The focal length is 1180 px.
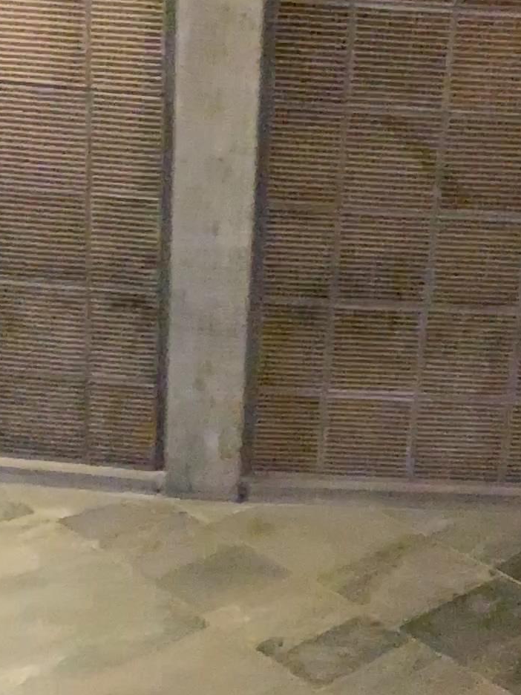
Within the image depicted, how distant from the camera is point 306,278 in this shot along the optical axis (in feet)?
10.1

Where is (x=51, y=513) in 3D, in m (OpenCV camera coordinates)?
(-0.54, 0.43, 3.11)

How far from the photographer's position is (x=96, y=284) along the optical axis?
3117 mm

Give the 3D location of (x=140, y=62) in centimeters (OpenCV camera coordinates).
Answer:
(-30, -70, 294)

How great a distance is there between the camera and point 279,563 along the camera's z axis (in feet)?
9.56

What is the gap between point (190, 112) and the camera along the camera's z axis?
292 centimetres

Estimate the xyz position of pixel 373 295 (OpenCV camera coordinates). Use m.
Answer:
(0.30, -0.13, 3.08)

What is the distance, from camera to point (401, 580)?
2.87m

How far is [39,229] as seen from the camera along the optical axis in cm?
309

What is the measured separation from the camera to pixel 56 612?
265 centimetres

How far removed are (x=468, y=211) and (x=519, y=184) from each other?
145 mm

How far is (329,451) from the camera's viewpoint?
10.6 feet

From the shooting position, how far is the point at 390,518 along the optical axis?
317 centimetres
